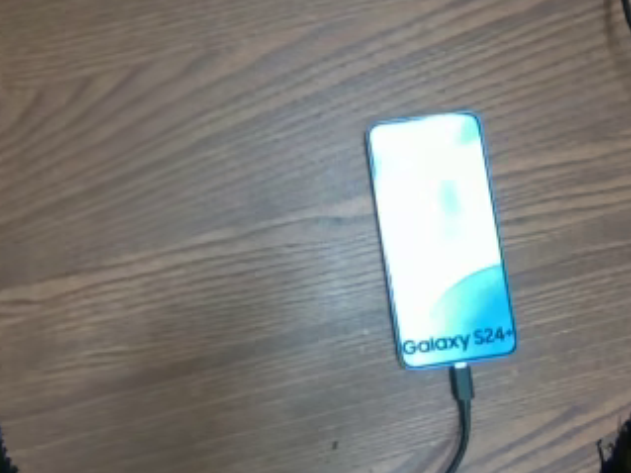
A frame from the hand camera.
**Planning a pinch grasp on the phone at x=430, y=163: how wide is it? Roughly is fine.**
7 cm

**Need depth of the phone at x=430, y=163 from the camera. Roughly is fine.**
41 cm

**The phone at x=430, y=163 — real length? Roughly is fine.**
16 cm

